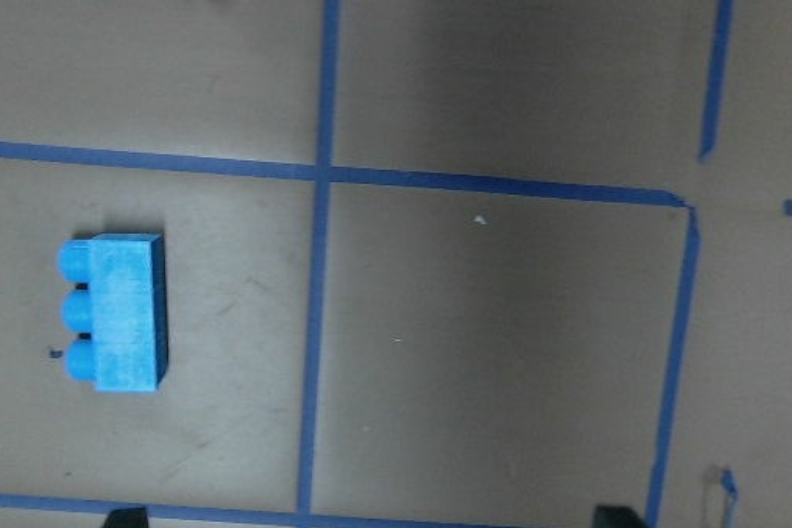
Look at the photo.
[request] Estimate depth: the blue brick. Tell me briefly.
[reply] About 43.5 cm.
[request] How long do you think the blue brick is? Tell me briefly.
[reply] Around 9.8 cm, longest side.
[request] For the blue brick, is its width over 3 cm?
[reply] yes
